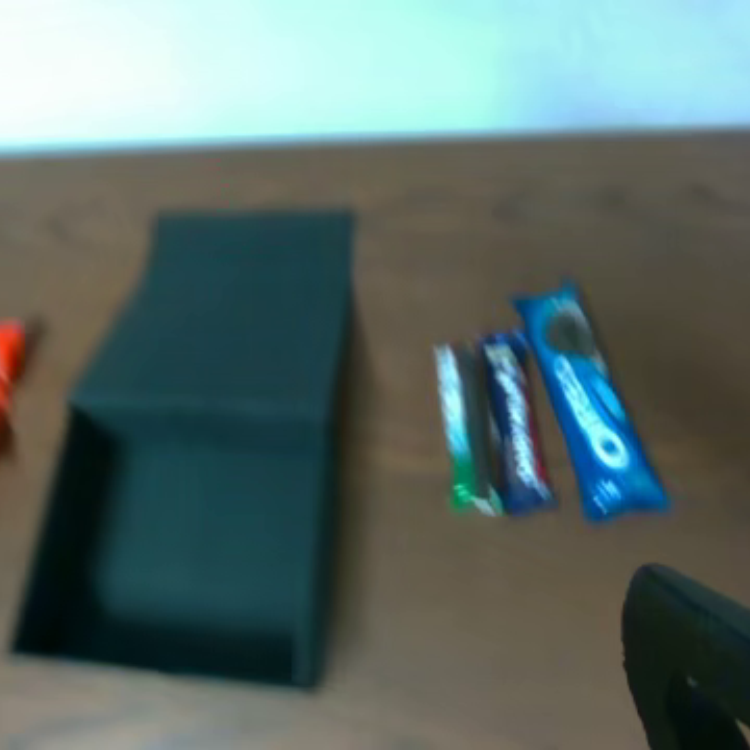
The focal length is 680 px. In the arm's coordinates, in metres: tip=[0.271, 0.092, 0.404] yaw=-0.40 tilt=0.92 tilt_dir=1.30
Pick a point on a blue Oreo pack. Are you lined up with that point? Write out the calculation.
Blue Oreo pack: at (613, 469)
Going straight down, the gripper lands at: (393, 703)
Error right in the picture ~ 0.162 m
Error up in the picture ~ 0.146 m
Picture right, in the arm's axes = (cos(yaw), sin(yaw)) = (cos(-0.40), sin(-0.40)) = (0.921, -0.389)
Picture up, in the arm's axes = (-sin(yaw), cos(yaw)) = (0.389, 0.921)
Move = error right * picture right + error up * picture up = 0.162 * (0.921, -0.389) + 0.146 * (0.389, 0.921) = (0.206, 0.071) m
New position = tip + move = (0.271, 0.092) + (0.206, 0.071) = (0.477, 0.163) m
Distance to move = sqrt(0.206**2 + 0.071**2) = 0.218 m
Lined up (within 0.02 m)? 0.218 >= 0.02, so no
